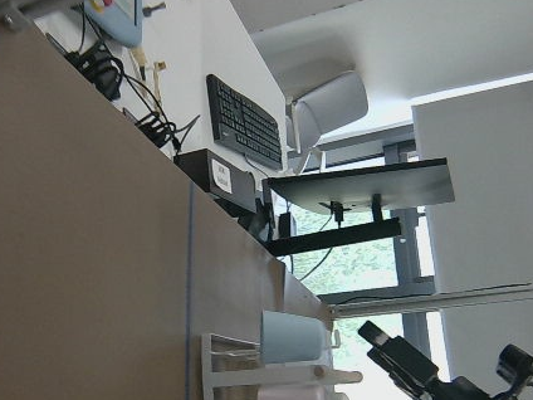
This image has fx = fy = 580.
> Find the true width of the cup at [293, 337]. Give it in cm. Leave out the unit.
8.9
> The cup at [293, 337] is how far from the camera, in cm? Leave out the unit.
79.6
